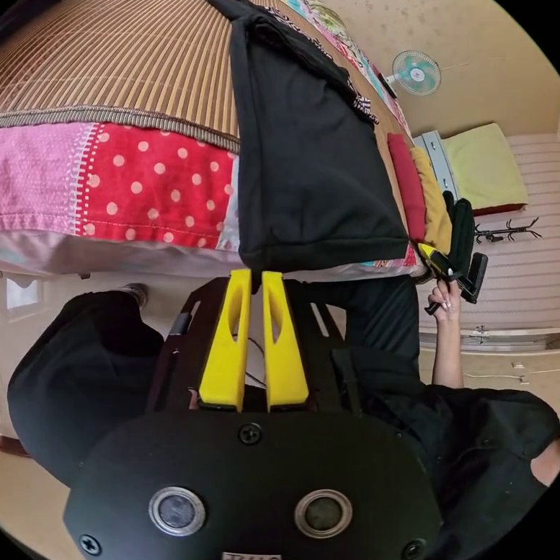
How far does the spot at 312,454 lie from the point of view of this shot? The spot at 312,454 sits about 4.2 cm away.
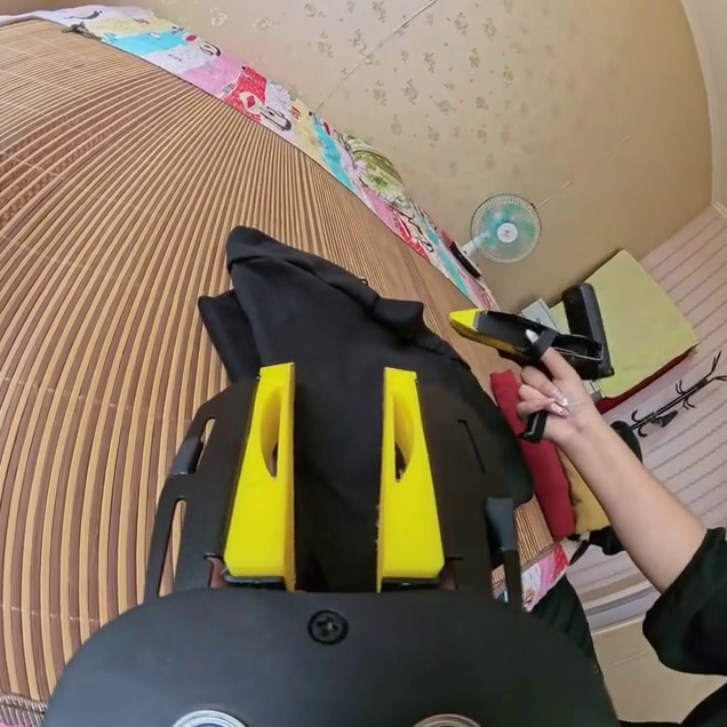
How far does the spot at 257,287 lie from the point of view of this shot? The spot at 257,287 sits about 27.5 cm away.
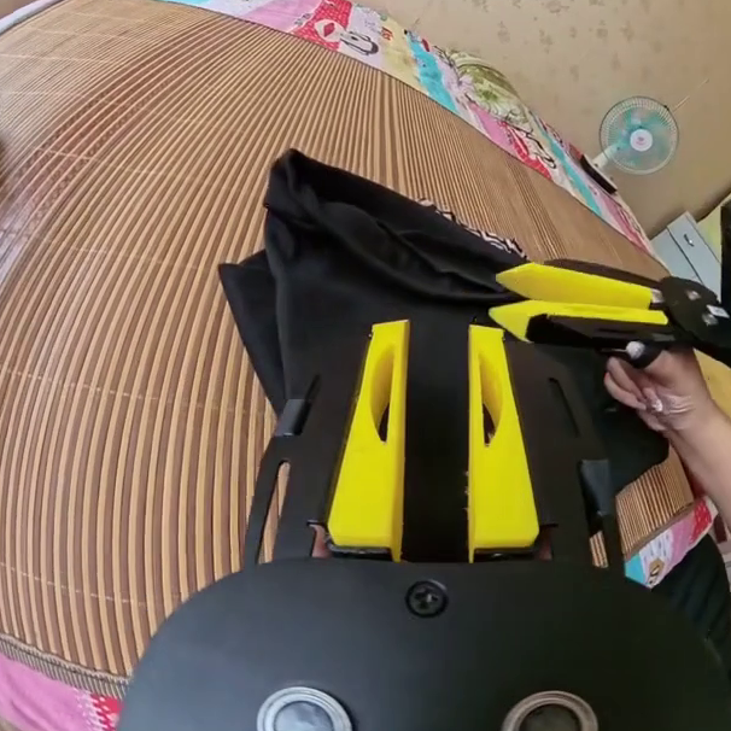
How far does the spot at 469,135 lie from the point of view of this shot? The spot at 469,135 sits about 65.6 cm away.
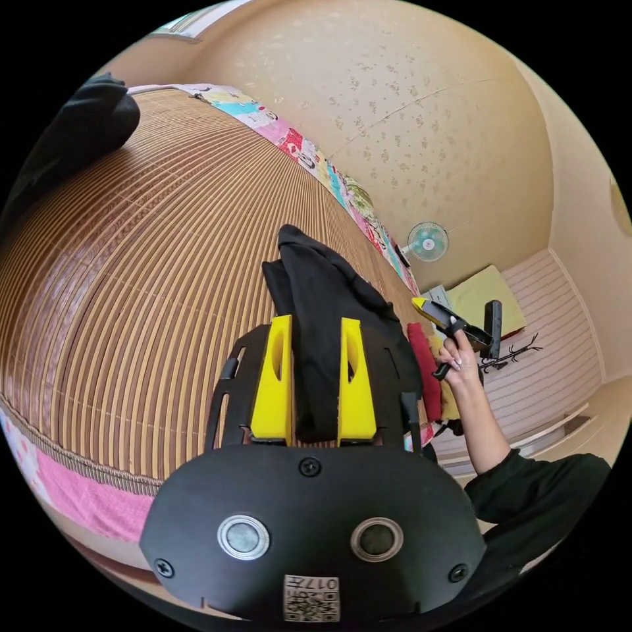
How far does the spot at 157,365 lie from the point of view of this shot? The spot at 157,365 sits about 12.2 cm away.
